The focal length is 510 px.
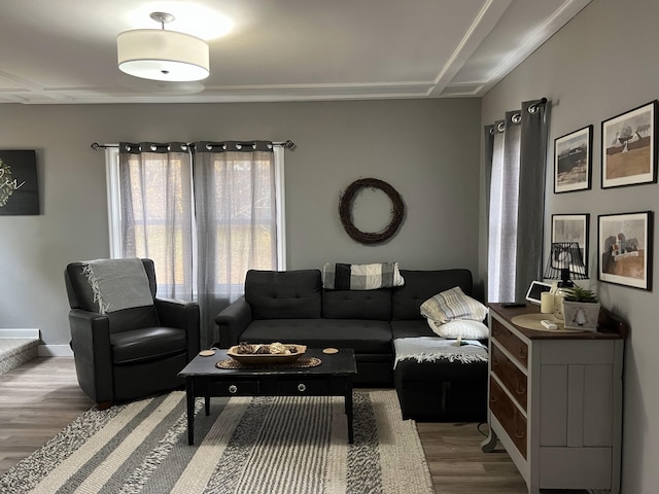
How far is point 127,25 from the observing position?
2875 millimetres

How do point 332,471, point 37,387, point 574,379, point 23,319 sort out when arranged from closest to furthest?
point 574,379 → point 332,471 → point 37,387 → point 23,319

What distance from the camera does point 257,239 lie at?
4.75m

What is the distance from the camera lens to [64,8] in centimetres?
264

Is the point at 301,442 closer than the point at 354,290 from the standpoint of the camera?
Yes

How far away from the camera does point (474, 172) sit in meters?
4.73

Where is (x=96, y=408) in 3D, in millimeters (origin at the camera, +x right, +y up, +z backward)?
(-1675, -1158, -3635)

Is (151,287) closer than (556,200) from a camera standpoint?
No

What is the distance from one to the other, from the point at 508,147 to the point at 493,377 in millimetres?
1655

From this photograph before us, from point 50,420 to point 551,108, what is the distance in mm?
3832

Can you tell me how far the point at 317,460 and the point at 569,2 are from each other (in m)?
2.79

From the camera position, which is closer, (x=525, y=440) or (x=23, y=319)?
(x=525, y=440)

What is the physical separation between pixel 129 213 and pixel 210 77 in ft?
5.11

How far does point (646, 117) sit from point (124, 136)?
4.29 m

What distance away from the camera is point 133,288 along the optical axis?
4.23 meters

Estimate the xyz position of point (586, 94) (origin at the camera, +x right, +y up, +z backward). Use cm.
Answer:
(133, 79, -261)

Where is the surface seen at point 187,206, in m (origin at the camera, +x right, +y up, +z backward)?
(-1.32, 0.38, -4.73)

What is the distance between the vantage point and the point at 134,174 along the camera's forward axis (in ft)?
15.6

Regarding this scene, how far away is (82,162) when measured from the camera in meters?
4.85

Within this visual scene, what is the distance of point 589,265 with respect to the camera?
2.56m

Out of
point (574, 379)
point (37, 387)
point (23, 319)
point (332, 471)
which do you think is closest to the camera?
point (574, 379)

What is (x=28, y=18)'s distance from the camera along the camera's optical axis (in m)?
2.78

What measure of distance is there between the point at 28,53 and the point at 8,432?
250 cm
